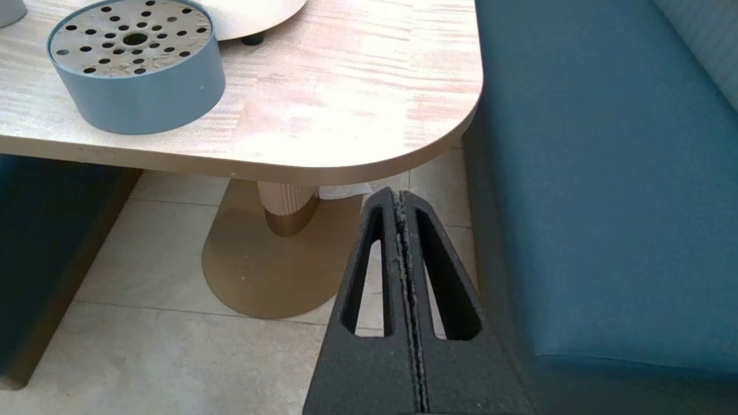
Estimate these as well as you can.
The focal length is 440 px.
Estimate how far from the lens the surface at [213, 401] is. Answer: About 896 millimetres
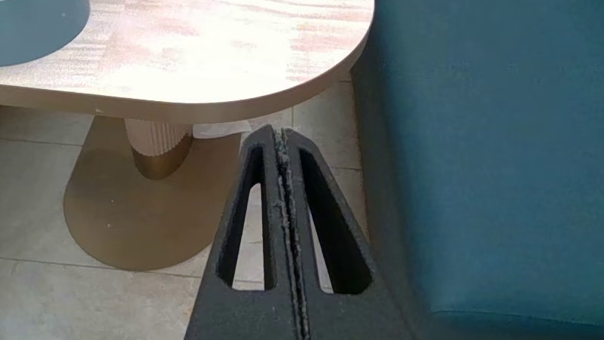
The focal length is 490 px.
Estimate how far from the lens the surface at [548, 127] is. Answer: About 746 millimetres
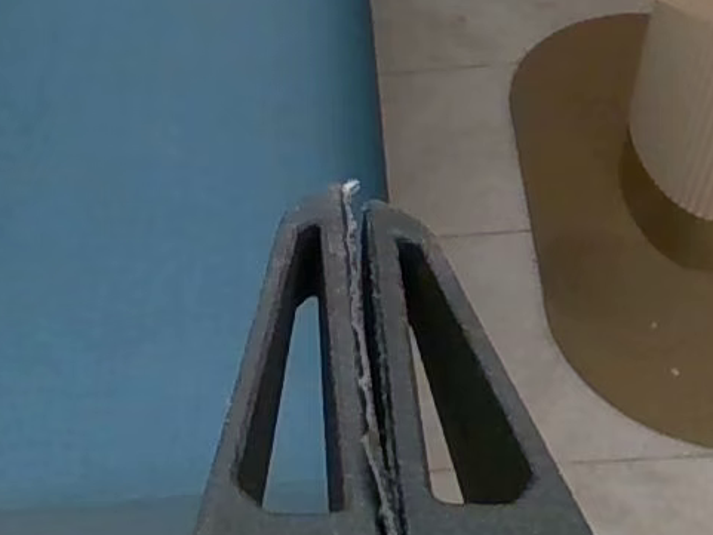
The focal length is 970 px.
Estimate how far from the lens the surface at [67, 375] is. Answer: About 615 millimetres
